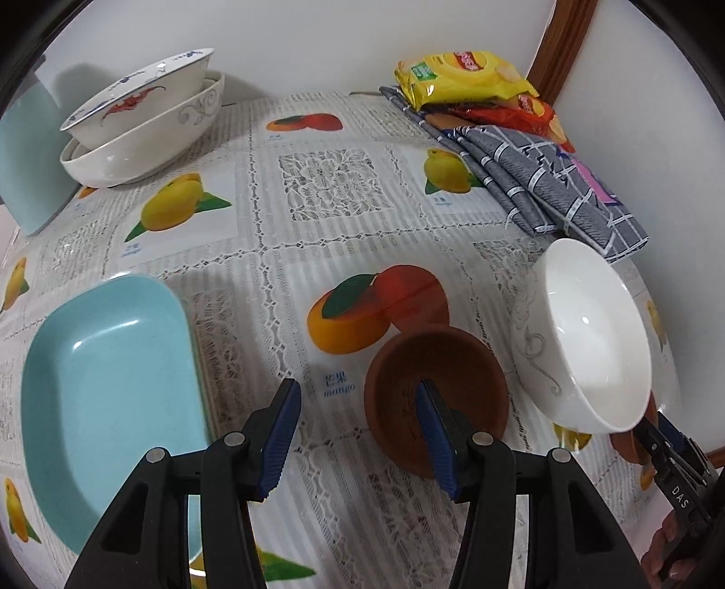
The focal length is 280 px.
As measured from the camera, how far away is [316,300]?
0.511 feet

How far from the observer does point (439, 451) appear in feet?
0.262

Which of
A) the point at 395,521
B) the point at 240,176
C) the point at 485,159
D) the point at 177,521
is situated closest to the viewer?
the point at 177,521

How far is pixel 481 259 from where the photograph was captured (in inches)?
7.41

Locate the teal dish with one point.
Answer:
(104,399)

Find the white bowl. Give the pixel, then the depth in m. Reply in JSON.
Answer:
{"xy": [589, 326], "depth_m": 0.152}

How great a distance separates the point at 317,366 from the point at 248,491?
8.3cm

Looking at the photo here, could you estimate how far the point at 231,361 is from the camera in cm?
13.4

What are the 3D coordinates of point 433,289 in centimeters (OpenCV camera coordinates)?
(4.7, -1.6, 16.9)

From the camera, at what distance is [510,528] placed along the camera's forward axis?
0.135 feet

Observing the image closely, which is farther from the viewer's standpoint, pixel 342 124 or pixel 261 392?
pixel 342 124

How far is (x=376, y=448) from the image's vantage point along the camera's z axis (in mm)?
127

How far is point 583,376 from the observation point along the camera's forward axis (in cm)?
15.9

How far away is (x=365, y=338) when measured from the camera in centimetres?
15.0

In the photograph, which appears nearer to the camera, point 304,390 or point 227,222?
point 304,390

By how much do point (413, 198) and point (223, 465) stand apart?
0.218 metres

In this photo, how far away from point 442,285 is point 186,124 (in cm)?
24.5

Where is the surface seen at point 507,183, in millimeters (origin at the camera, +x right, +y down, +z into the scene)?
(136, -120, 207)

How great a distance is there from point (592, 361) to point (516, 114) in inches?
13.31
